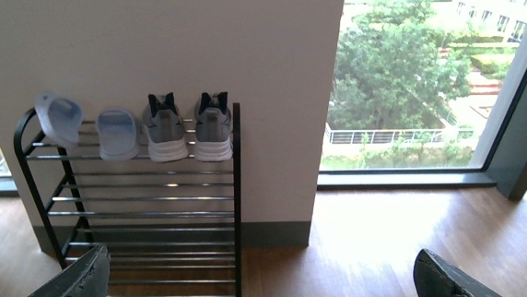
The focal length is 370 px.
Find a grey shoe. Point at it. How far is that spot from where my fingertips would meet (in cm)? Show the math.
Where the fingertips would meet: pixel (261, 258), depth ~ 10.0 cm
Grey shoe: pixel (161, 118), depth ~ 82.4 cm
Forward = object depth - fingertip depth = 82.4 - 10.0 = 72.4 cm
Right of the fingertips ~ -16.7 cm
Down from the fingertips ~ -15.1 cm
Total distance = sqrt(forward**2 + right**2 + down**2) = sqrt(72.4**2 + (-16.7)**2 + (-15.1)**2) = 75.8 cm
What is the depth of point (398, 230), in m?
1.334
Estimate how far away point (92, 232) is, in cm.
117.3
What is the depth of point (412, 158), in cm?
148.7
